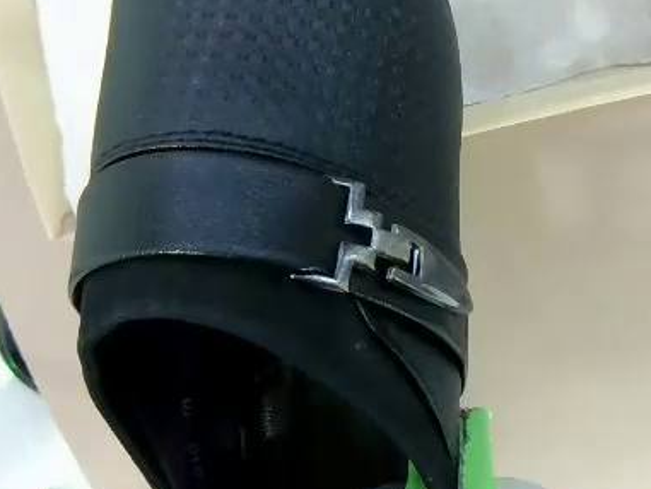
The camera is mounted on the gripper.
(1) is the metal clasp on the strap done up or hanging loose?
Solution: Done up
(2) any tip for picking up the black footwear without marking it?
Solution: Grip gently, avoid the metal trim
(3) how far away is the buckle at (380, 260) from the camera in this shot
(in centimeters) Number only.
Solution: 11.1
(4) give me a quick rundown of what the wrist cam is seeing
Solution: A black slip-on shoe with a textured toe area fills the middle of the view, with a strap and silver-coloured metal ornament across it. Its opening faces the bottom of the frame, where a bit of bright green shows at the lower right. The background is mostly a plain beige surface with some pale, flat pieces near the top.
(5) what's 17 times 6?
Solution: 17 times 6 is 102.
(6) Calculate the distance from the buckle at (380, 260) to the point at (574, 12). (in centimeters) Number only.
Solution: 28.1
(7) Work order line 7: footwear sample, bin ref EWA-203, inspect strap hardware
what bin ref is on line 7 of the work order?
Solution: The bin ref is EWA-203.
